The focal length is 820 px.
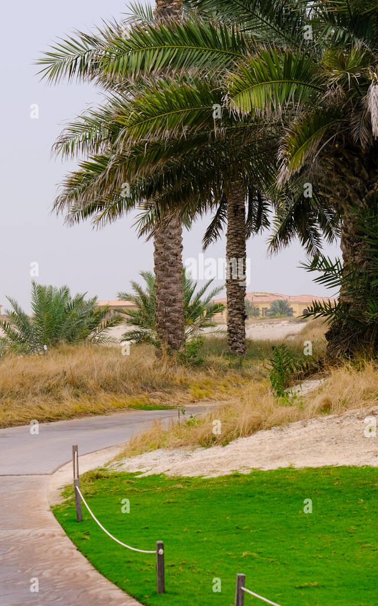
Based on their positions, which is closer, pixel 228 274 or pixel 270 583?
pixel 270 583

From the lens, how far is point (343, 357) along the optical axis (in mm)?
13643

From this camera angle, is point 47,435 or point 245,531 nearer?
point 245,531

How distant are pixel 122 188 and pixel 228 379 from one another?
23.8 feet

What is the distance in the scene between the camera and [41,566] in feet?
22.4

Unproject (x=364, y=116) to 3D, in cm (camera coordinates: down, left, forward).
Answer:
(-281, -265, 1227)

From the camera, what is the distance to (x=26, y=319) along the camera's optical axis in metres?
25.9

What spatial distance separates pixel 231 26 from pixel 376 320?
5.55 metres

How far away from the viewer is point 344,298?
13791 millimetres

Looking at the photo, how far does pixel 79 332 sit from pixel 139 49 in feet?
47.0

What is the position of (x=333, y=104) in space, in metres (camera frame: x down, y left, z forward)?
(-3.09, -2.25, 12.68)

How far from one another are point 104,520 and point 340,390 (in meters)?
4.76

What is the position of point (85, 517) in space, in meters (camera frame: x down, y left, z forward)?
(2.25, 1.09, 8.67)

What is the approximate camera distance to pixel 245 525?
7.72 meters

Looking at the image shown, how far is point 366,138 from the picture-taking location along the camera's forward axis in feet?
40.9

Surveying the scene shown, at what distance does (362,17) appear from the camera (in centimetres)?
1271

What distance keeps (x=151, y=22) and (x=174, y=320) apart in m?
8.03

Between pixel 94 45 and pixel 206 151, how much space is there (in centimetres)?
312

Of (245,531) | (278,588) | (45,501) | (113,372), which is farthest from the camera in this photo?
(113,372)

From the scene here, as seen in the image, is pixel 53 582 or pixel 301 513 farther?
pixel 301 513

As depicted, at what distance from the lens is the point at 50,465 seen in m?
11.7

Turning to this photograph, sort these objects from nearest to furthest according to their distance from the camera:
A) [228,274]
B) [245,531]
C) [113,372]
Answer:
1. [245,531]
2. [113,372]
3. [228,274]

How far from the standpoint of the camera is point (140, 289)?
30.0 m
